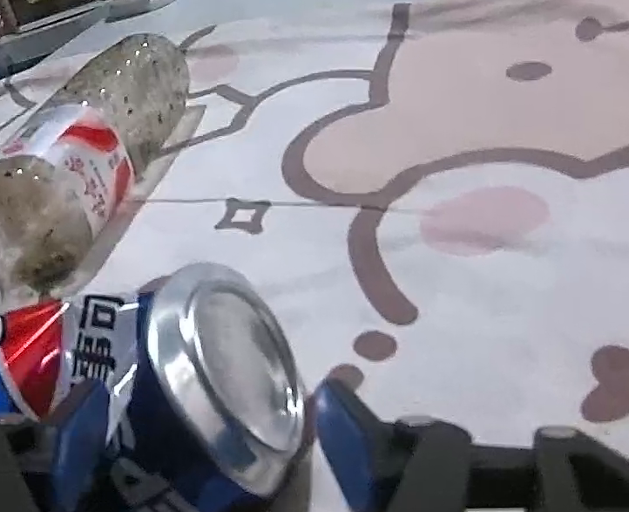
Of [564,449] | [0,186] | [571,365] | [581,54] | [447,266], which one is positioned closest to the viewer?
[564,449]

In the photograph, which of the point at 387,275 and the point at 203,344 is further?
the point at 387,275

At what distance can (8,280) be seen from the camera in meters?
0.257

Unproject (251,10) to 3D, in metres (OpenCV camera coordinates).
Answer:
(-0.058, -0.242, 0.606)

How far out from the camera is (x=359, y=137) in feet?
1.022

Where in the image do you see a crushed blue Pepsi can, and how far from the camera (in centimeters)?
(134, 395), 12.1 centimeters

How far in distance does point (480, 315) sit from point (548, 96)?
0.472ft

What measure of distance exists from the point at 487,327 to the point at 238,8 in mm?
528

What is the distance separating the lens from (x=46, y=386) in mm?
135

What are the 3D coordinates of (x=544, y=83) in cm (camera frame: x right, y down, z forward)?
(11.5, -8.3, 29.9)

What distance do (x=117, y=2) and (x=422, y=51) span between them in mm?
540

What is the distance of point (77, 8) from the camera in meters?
0.944

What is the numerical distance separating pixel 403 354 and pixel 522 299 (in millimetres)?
41

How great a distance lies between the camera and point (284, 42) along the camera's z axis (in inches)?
17.54

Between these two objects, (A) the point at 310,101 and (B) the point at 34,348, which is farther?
(A) the point at 310,101

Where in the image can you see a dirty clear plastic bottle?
(73, 168)

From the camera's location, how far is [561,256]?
0.203 metres

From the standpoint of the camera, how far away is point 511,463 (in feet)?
0.299

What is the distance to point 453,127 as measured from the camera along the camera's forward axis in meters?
0.292
